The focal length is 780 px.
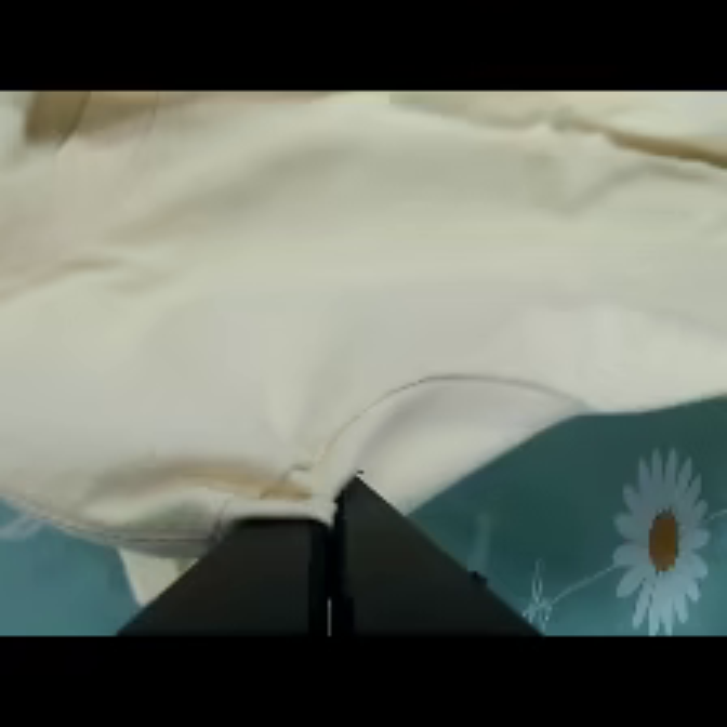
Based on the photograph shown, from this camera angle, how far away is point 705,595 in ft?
1.757

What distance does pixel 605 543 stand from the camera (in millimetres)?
467

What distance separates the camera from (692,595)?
52.6 centimetres

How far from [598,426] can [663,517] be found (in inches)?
3.70

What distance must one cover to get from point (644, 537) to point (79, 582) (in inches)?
14.18

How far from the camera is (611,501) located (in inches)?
18.56

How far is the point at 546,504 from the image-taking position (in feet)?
1.423

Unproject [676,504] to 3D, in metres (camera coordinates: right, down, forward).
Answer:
(0.224, 0.085, 0.516)

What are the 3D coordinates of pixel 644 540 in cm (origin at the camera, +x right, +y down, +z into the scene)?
(19.3, 10.4, 49.2)

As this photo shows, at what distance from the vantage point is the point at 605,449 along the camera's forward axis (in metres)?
0.468

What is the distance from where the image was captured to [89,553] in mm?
274

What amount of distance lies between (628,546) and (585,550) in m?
0.044

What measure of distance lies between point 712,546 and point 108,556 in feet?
1.431

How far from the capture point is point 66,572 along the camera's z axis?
0.884 ft

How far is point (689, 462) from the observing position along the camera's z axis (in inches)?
20.75

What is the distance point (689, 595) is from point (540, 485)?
178 millimetres

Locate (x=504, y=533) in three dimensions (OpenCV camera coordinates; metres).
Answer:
(0.088, 0.084, 0.413)
